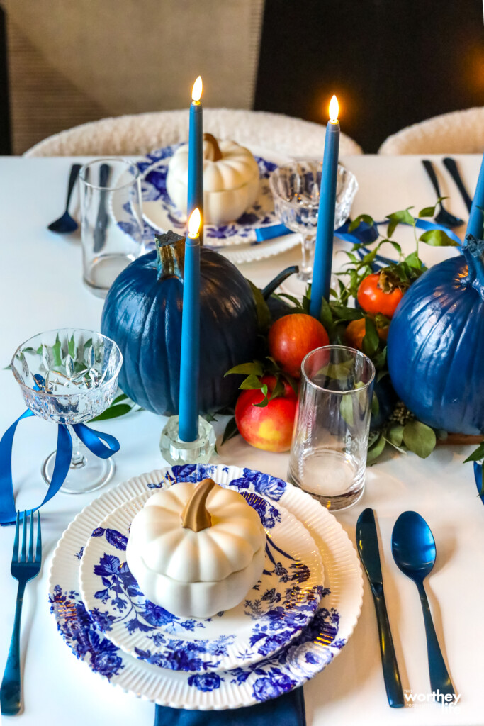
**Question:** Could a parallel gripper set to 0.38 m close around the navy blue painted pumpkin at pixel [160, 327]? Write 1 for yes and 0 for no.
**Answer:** 1

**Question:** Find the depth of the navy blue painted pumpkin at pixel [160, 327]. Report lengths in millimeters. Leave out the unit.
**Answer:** 1017

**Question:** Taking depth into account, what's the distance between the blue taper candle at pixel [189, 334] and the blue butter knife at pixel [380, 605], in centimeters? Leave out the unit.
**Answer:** 27.9

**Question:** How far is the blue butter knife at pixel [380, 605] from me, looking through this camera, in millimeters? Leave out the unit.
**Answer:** 939

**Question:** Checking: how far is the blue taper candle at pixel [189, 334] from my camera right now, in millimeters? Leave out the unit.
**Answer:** 940

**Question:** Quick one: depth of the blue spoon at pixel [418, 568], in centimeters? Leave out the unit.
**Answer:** 97.5

